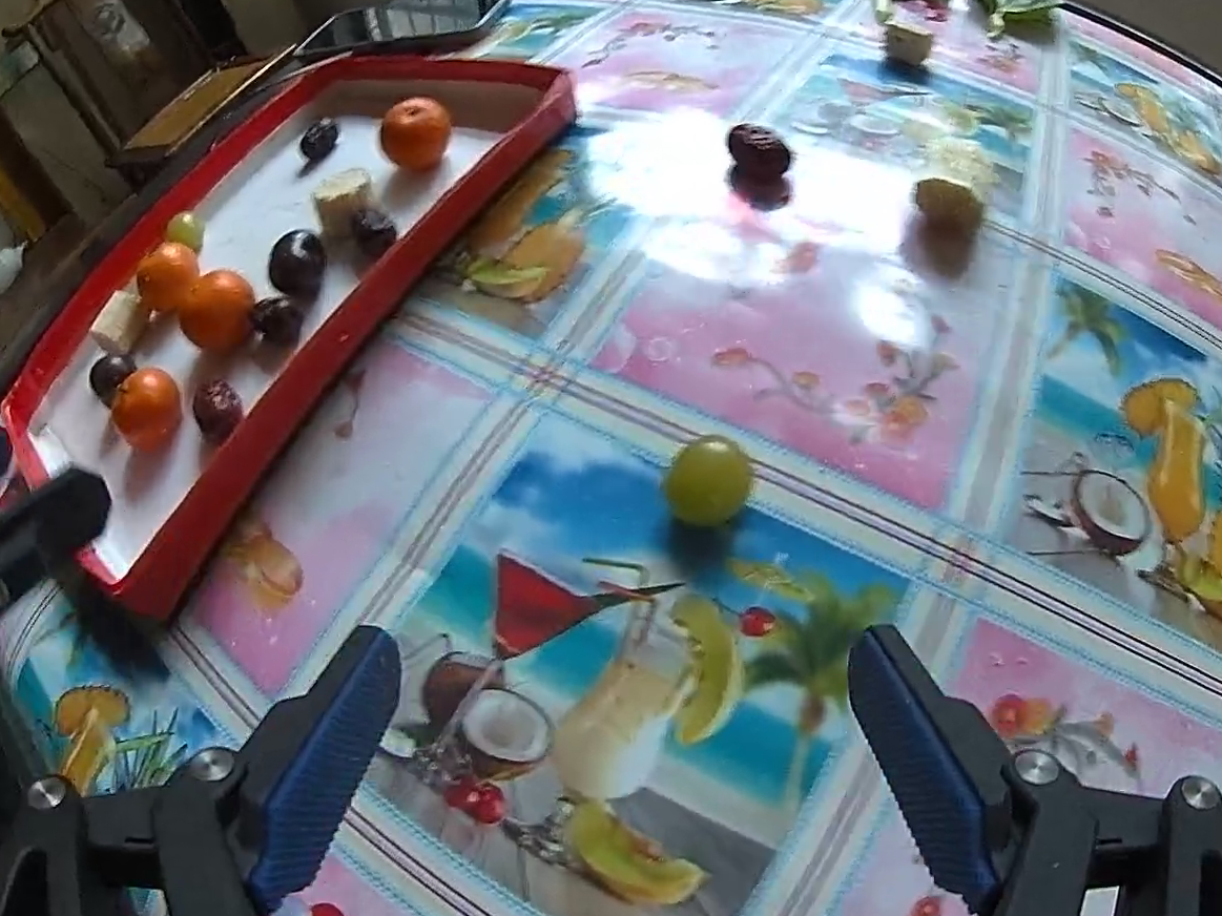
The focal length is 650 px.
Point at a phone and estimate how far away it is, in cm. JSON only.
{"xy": [406, 24], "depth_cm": 37.9}
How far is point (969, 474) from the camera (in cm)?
17.7
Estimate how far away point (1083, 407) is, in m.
0.18
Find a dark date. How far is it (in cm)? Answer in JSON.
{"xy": [756, 146], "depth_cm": 23.4}
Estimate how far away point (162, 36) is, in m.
1.05
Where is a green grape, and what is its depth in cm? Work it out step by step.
Location: (705, 484)
Edges: (686, 527), (730, 439)
Size in pixels = √((730 - 686)² + (527 - 439)²) = 98 px
Real size ≈ 2.6 cm
Depth = focal length × real size / size in pixels = 650 × 2.6 / 98 = 17.2 cm
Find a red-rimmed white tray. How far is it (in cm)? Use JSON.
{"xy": [334, 318], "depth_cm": 20.3}
